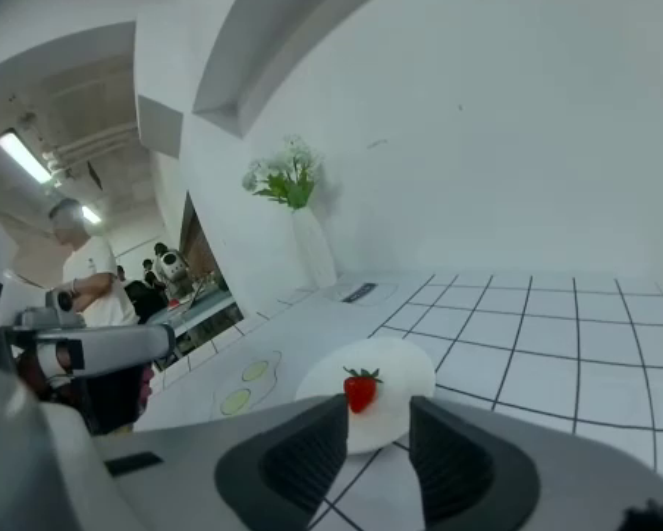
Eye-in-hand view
Q: Now determine: the strawberry @ (x=360, y=389) or the spot at (x=465, y=178), which is farther from the camera?
A: The spot at (x=465, y=178)
Q: Compare the spot at (x=528, y=346) with the spot at (x=431, y=478): which one is closer to the camera?
A: The spot at (x=431, y=478)
Q: Depth to the plate @ (x=408, y=363), please.
A: 22.2 centimetres
Q: Can you tell how far the spot at (x=188, y=339) is from the camera?
A: 253.4 centimetres
Q: Measure the straight-line distance from the plate @ (x=408, y=363) to the spot at (x=255, y=409).
A: 19.9 centimetres
Q: Please determine how far apart the spot at (x=380, y=250) and the strawberry @ (x=360, y=389) are.
A: 37.6 centimetres
Q: What's the camera depth reading for the spot at (x=255, y=409)?
A: 24.9 centimetres
Q: how far away is the spot at (x=528, y=346) from the spot at (x=431, y=478)
A: 19.6 centimetres
